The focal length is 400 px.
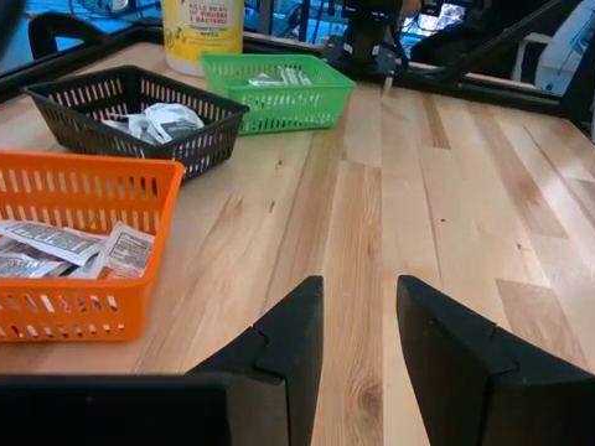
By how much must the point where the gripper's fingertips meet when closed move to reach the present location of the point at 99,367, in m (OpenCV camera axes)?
(-0.118, 0.053, 0.101)

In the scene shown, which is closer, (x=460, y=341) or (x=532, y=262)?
(x=460, y=341)

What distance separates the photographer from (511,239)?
343 mm

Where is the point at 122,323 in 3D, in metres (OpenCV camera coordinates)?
(-0.089, 0.052, 0.211)

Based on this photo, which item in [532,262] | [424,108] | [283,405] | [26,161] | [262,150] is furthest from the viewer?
[424,108]

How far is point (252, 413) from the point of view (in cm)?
4.1

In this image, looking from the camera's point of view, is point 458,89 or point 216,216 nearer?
point 216,216

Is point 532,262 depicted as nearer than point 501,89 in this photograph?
Yes

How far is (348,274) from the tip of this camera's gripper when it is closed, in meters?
0.179

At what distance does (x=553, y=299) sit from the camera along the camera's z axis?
284 millimetres

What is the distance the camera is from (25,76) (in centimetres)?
47.5

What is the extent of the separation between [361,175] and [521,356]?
35.4 cm

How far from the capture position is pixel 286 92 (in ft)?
1.432

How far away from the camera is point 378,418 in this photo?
198 millimetres

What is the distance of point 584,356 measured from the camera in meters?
0.242

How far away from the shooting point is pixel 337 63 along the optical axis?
650 millimetres

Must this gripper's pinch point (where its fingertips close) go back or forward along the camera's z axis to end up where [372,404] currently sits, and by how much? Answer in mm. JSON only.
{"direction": "forward", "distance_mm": 96}

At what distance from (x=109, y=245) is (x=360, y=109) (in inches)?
15.92

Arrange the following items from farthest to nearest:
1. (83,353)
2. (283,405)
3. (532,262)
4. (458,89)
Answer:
(458,89)
(532,262)
(83,353)
(283,405)

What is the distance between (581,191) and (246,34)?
0.613m

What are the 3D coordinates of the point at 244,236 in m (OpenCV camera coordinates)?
(-0.039, 0.010, 0.309)

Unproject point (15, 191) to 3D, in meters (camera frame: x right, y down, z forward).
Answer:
(-0.182, -0.020, 0.271)

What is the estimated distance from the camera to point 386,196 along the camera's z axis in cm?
38.0

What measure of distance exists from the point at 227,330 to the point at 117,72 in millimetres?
313

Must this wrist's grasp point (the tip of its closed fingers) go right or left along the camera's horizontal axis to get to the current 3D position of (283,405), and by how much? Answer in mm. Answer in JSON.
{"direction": "left", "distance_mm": 20}

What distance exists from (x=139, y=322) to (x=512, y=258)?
0.283 metres

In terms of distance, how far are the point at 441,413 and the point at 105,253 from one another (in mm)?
230
